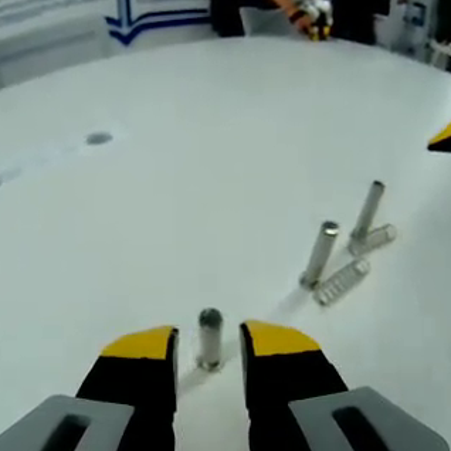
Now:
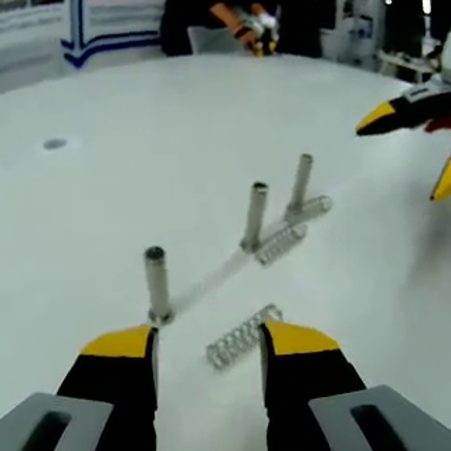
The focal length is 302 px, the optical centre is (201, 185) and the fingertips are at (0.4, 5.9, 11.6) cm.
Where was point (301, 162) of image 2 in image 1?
[371, 190]
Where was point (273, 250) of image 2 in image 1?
[334, 290]
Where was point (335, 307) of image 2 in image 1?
[392, 355]
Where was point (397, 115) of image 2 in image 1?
out of view
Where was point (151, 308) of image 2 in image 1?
[200, 355]
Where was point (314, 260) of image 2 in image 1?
[377, 302]
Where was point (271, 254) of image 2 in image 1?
[332, 294]
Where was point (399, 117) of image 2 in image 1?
out of view
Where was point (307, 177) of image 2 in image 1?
[375, 207]
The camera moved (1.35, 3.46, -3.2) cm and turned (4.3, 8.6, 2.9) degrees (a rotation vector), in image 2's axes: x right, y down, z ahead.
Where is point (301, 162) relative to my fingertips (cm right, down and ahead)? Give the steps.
Same point in image 1: (371, 190)
Lens distortion: significant, but it mostly cancels in the depth
Corrected for the turn = (371, 190) rotated by (-4.3, -8.6, -2.9) degrees = (317, 205)
Disparity in y = 205 − 162 = 43 px
Pixels from centre = 205 − 185 = 20 px
Depth = (focal length × move down − pixels from centre × move ahead) / disparity = (302 × 3.46 − 20 × (-3.2)) / 43 = (1044.92 − (-64)) / 43 = 1108.92 / 43 = 25.8 cm
Right of the camera ≈ 8.9 cm
Down from the camera ≈ -2.1 cm
From the fingertips = (right, down, depth) − fingertips = (8.9, -2.1, 25.8) − (0.4, 5.9, 11.6) = (8.5, -8.0, 14.2) cm
Would closing now pinch that exact spot? no
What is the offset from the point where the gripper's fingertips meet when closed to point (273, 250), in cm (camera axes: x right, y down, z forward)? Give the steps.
Same point in image 1: (334, 290)
Lens distortion: too large to triangulate
Depth by eye ≈ 23.5 cm
Right of the camera ≈ 5.7 cm
Down from the camera ≈ 5.2 cm
From the fingertips = (right, down, depth) − fingertips = (5.7, 5.2, 23.5) − (0.4, 5.9, 11.6) = (5.3, -0.7, 11.9) cm
Would closing now pinch that exact spot? no
